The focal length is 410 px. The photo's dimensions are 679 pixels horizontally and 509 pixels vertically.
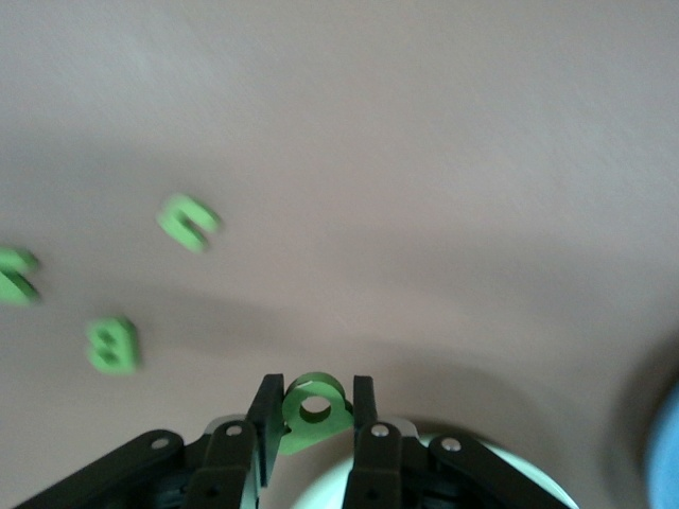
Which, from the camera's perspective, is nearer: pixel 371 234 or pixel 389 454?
pixel 389 454

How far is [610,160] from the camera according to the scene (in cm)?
22.2

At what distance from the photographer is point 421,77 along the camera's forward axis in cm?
21.3

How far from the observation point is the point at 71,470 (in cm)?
27.0

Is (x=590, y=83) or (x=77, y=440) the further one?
(x=77, y=440)

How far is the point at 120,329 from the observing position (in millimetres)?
238

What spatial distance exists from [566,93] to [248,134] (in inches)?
6.65

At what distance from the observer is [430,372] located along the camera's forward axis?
25.2 centimetres

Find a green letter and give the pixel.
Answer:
[313, 407]

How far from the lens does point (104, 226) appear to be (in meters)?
0.23

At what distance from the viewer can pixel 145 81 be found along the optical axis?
214mm

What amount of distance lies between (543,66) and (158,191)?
0.22 meters

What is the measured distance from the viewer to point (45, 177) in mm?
226

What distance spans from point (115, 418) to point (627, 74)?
0.36 metres

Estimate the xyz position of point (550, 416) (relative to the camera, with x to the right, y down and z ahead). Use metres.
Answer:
(0.132, 0.100, 0.259)

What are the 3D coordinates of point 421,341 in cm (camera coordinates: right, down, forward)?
(4.7, 5.0, 24.8)

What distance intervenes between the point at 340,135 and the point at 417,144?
0.04 m

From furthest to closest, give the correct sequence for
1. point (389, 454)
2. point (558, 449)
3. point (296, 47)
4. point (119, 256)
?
point (558, 449)
point (119, 256)
point (296, 47)
point (389, 454)
